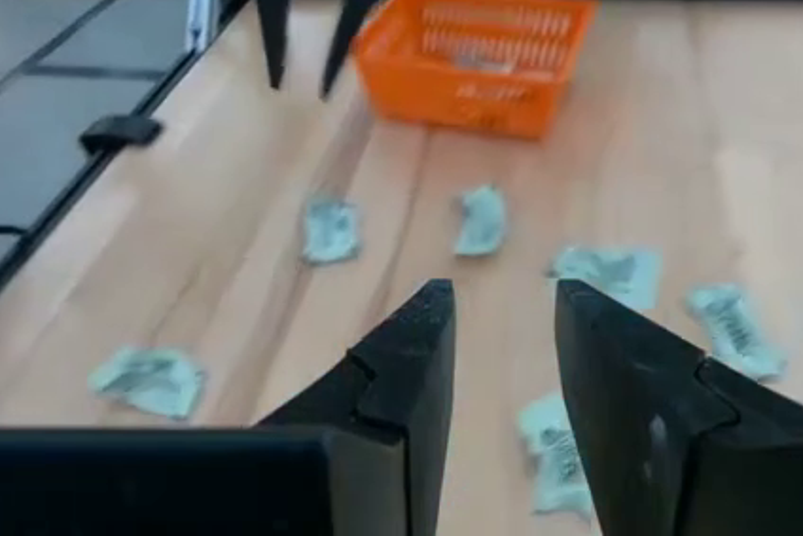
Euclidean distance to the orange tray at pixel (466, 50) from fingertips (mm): 408
